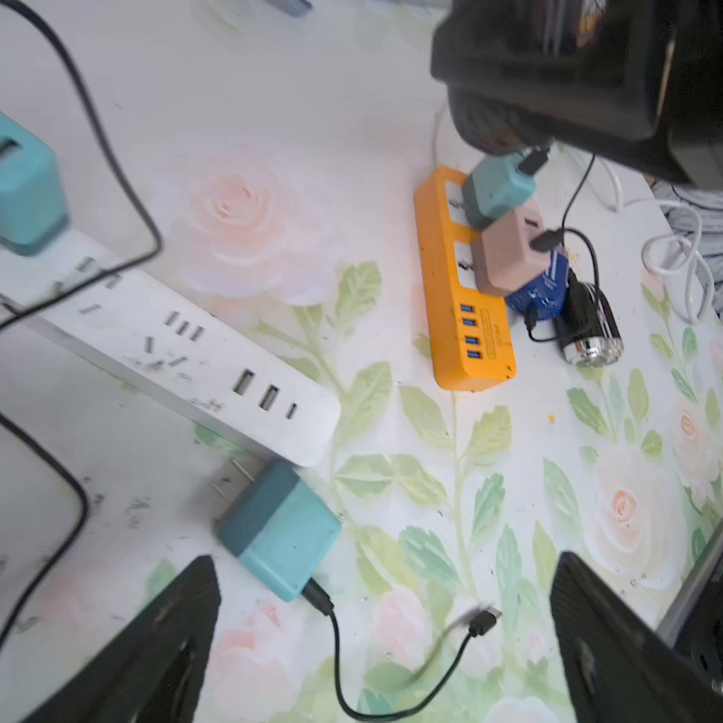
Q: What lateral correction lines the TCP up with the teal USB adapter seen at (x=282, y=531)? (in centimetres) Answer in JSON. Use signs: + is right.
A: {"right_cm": -4.9}
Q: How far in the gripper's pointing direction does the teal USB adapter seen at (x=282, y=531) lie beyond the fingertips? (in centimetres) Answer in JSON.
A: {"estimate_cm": 6.9}
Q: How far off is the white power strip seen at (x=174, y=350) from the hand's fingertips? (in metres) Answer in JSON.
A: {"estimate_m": 0.147}
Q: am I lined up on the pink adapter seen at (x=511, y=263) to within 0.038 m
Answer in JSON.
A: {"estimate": false}
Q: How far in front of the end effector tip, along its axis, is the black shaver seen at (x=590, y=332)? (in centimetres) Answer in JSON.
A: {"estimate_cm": 25.3}
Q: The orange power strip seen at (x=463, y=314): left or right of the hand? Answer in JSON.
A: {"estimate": "right"}
